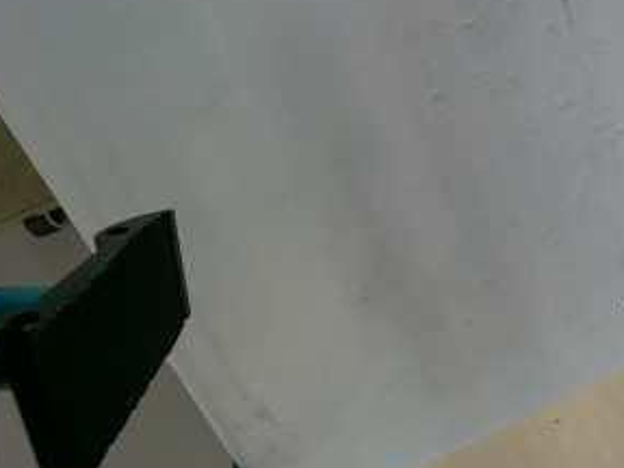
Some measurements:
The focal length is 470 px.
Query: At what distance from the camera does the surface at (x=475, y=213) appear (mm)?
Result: The surface at (x=475, y=213) sits about 211 mm away.
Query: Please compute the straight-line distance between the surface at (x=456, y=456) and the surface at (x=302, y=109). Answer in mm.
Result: Somewhere around 197 mm.
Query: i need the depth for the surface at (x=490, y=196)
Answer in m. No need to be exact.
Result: The surface at (x=490, y=196) sits about 0.21 m away.
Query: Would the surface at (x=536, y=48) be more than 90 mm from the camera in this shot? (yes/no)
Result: yes
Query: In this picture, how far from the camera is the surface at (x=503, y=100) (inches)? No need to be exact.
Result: Estimated at 8 in.
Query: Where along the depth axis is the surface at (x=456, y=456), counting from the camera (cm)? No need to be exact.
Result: It's about 25 cm away.
